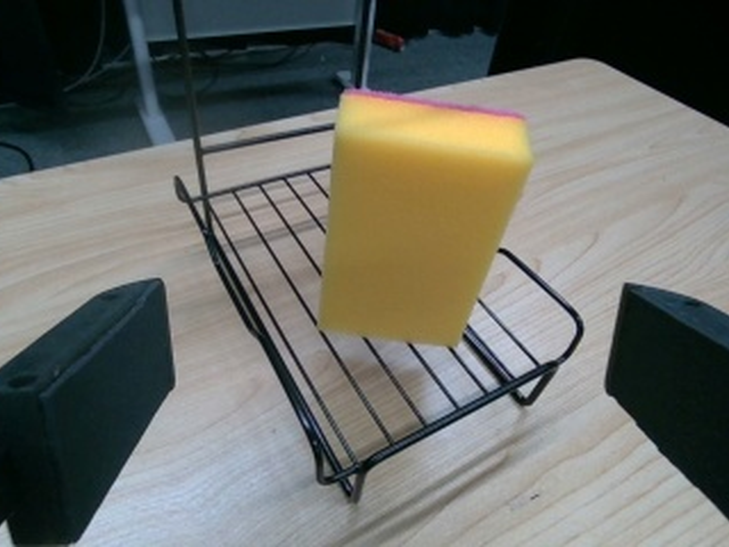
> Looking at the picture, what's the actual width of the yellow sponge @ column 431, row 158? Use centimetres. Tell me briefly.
The estimated width of the yellow sponge @ column 431, row 158 is 6.6 cm.
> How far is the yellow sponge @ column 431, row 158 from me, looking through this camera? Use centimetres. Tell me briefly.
From the lens, the yellow sponge @ column 431, row 158 is about 16.7 cm away.
